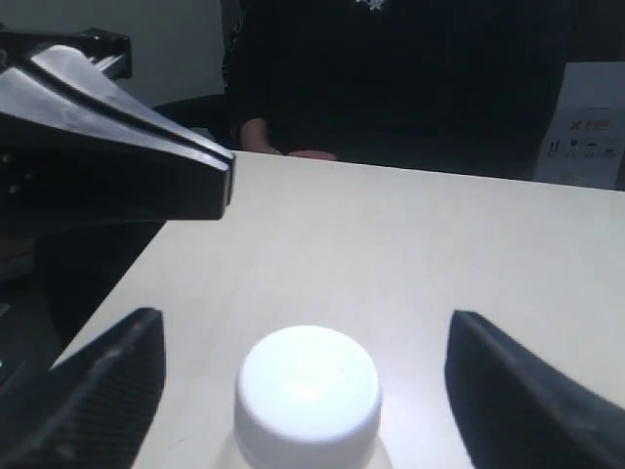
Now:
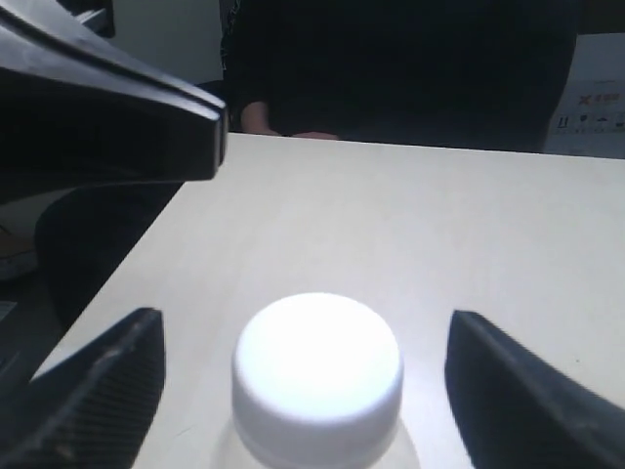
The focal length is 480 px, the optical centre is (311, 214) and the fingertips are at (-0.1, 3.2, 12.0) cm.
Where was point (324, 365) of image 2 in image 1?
[316, 392]
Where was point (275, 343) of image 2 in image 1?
[274, 371]
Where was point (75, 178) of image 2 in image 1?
[93, 214]
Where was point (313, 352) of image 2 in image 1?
[307, 379]
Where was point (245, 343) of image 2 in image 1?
[248, 371]
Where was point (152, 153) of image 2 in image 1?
[168, 198]
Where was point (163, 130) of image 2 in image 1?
[178, 178]
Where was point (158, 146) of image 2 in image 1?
[174, 191]
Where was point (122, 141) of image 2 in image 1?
[142, 187]
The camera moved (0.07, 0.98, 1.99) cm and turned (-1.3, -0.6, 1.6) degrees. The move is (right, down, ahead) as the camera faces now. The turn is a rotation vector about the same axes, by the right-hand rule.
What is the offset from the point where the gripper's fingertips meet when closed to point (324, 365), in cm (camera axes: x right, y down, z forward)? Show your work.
In image 1: (316, 392)
Lens distortion: small
Without the rotation = (316, 392) rotated by (1.3, 0.6, -1.6) degrees = (326, 379)
Shift in y = 379 - 365 = 14 px
Pixels from centre = 379 - 214 = 165 px
Depth = (focal length * move down - pixels from centre * move ahead) / shift = (480 * 0.98 - 165 * 1.99) / 14 = (470.4 - 328.35) / 14 = 142.05 / 14 = 10.1 cm
Right of the camera = (x - centre x) * depth / focal length = (324 - 311) * 10.1 / 480 = 0.3 cm
Down from the camera = (y - centre y) * depth / focal length = (365 - 214) * 10.1 / 480 = 3.2 cm
From the fingertips = (right, down, depth) - fingertips = (0.3, 3.2, 10.1) - (-0.1, 3.2, 12.0) = (0.4, 0.0, -1.9) cm
Between the fingers? yes
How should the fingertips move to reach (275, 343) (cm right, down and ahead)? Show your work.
In image 1: (274, 371)
Lens distortion: small
Without the rotation = (274, 371) rotated by (1.3, 0.6, -1.6) degrees = (284, 360)
Shift in y = 360 - 343 = 17 px
Pixels from centre = 360 - 214 = 146 px
Depth = (focal length * move down - pixels from centre * move ahead) / shift = (480 * 0.98 - 146 * 1.99) / 17 = (470.4 - 290.54) / 17 = 179.86 / 17 = 10.6 cm
Right of the camera = (x - centre x) * depth / focal length = (275 - 311) * 10.6 / 480 = -0.8 cm
Down from the camera = (y - centre y) * depth / focal length = (343 - 214) * 10.6 / 480 = 2.8 cm
From the fingertips = (right, down, depth) - fingertips = (-0.8, 2.8, 10.6) - (-0.1, 3.2, 12.0) = (-0.7, -0.4, -1.4) cm
Between the fingers? yes
